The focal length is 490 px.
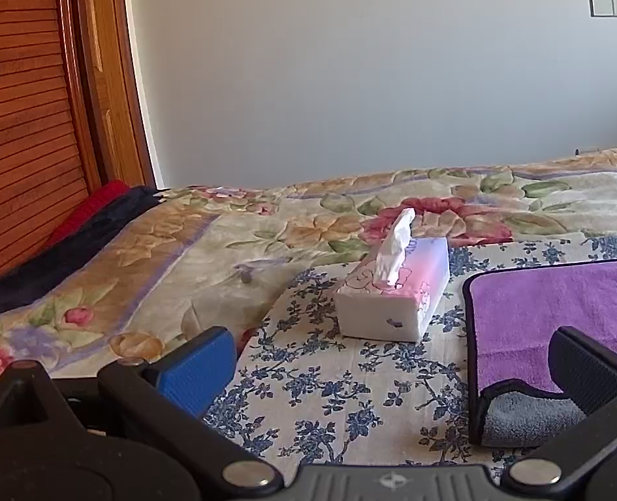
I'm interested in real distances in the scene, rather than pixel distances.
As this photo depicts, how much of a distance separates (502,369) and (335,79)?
1.569 meters

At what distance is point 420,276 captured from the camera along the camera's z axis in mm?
504

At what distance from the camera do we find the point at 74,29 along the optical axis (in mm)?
897

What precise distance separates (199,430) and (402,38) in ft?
5.900

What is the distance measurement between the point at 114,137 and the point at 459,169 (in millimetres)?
1401

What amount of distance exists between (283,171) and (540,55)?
1112mm

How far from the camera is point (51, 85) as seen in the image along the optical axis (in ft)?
2.862

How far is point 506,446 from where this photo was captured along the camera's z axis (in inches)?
12.21

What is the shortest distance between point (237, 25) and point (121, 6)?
0.545m

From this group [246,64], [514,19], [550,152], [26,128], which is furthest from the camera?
[246,64]

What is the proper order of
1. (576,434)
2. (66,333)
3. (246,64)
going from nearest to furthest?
(576,434) → (66,333) → (246,64)

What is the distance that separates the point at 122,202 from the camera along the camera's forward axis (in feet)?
3.315

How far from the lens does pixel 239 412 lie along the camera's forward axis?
0.427 meters

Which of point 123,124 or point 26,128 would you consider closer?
point 26,128

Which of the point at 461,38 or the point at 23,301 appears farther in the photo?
the point at 461,38

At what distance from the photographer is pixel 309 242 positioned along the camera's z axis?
34.16 inches

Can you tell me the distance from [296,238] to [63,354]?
0.470 metres

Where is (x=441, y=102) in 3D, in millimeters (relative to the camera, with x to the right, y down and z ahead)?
(484, -551, 1704)

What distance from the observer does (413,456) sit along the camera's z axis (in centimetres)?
33.8

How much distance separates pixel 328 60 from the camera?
5.742 ft

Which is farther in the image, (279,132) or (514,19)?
(279,132)

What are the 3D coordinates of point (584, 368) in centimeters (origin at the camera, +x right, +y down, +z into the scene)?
(6.9, 3.2, 10.8)

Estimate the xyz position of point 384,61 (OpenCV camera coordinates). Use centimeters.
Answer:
(26.7, -70.2, 169.8)
